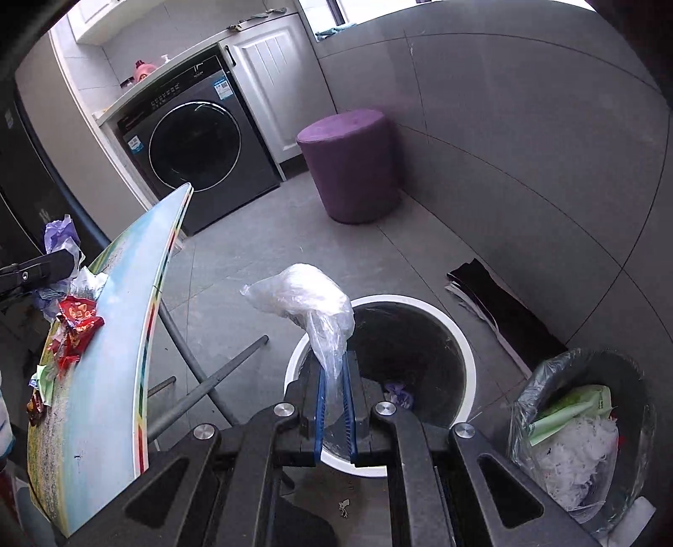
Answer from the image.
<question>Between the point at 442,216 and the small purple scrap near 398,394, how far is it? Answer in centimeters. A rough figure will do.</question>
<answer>60 centimetres</answer>
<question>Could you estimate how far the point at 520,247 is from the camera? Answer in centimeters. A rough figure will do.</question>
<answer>48 centimetres</answer>
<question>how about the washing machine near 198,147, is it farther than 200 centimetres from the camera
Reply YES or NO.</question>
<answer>NO</answer>
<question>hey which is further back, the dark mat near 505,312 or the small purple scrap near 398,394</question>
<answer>the dark mat</answer>
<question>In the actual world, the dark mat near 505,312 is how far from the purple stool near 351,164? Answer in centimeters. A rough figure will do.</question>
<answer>61 centimetres</answer>
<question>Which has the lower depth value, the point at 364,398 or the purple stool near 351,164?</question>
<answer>the point at 364,398</answer>
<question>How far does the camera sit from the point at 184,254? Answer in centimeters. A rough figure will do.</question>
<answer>124 centimetres</answer>
